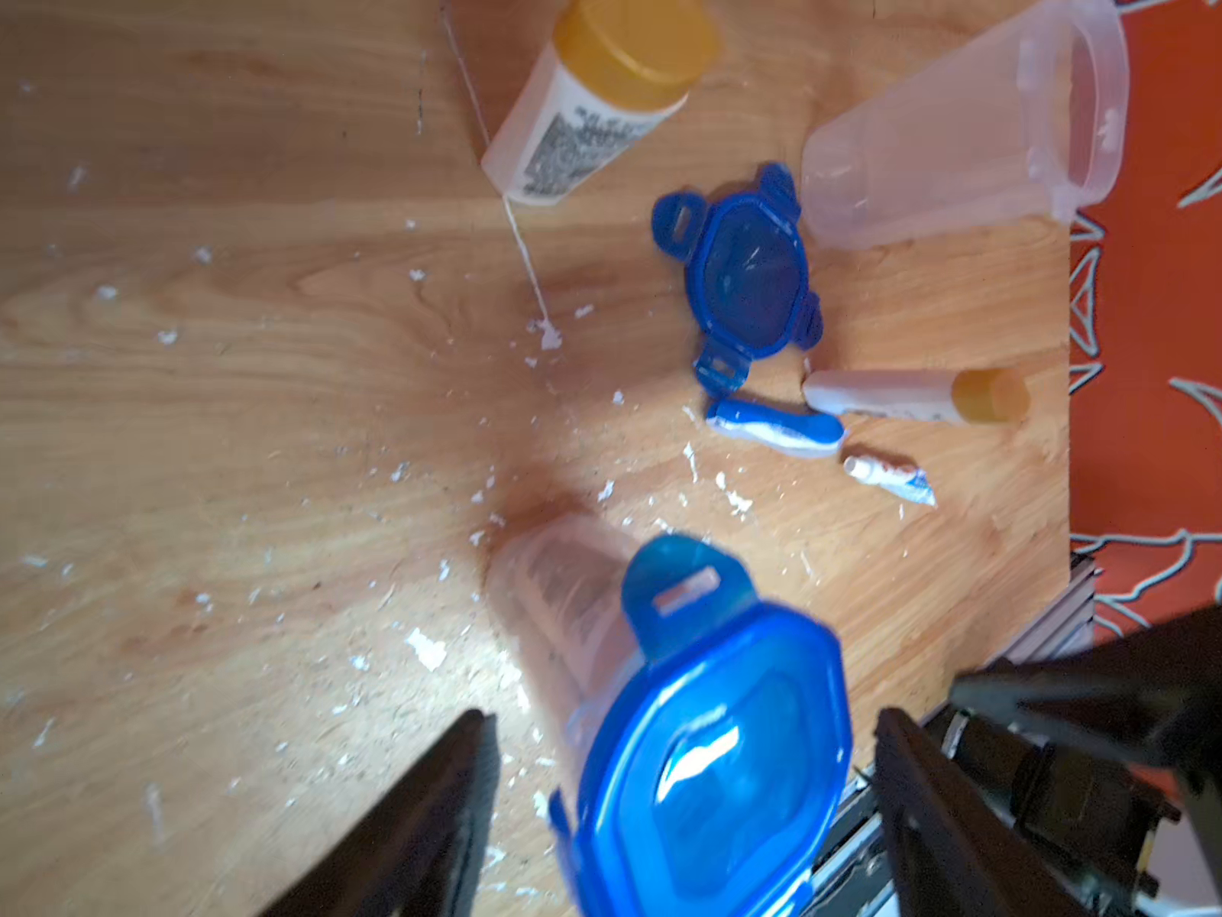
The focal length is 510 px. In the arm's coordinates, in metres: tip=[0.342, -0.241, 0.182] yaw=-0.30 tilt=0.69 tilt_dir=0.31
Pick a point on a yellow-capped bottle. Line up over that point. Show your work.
Yellow-capped bottle: pixel (628, 52)
Going straight down, the gripper lands at: (641, 691)
Gap right in the picture ≈ 0.013 m, ignoring height (the point only appears left of the landing spot because of the viewpoint)
Gap up in the picture ≈ 0.137 m
Picture right, in the arm's axes = (cos(yaw), sin(yaw)) = (cos(-0.30), sin(-0.30)) = (0.955, -0.296)
Picture up, in the arm's axes = (-sin(yaw), cos(yaw)) = (0.296, 0.955)
Move = gap right × picture right + gap up × picture up = 0.013 × (0.955, -0.296) + 0.137 × (0.296, 0.955) = (0.053, 0.127) m
Target = tip + move = (0.342, -0.241) + (0.053, 0.127) = (0.395, -0.114) m
Length of the move = √(0.053² + 0.127²) = 0.138 m
Lined up already (within 0.02 m)? 0.138 ≥ 0.02, so no
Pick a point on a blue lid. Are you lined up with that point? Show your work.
Blue lid: pixel (720, 753)
Going straight down, the gripper lands at: (641, 691)
Gap right in the picture ≈ 0.021 m
Gap up in the picture ≈ -0.021 m
Picture right, in the arm's axes = (cos(yaw), sin(yaw)) = (cos(-0.30), sin(-0.30)) = (0.955, -0.296)
Picture up, in the arm's axes = (-sin(yaw), cos(yaw)) = (0.296, 0.955)
Move = gap right × picture right + gap up × picture up = 0.021 × (0.955, -0.296) + (-0.021) × (0.296, 0.955) = (0.014, -0.026) m
Target = tip + move = (0.342, -0.241) + (0.014, -0.026) = (0.356, -0.267) m
Length of the move = √(0.014² + (-0.026)²) = 0.030 m
Lined up (within 0.02 m)? 0.030 ≥ 0.02, so no
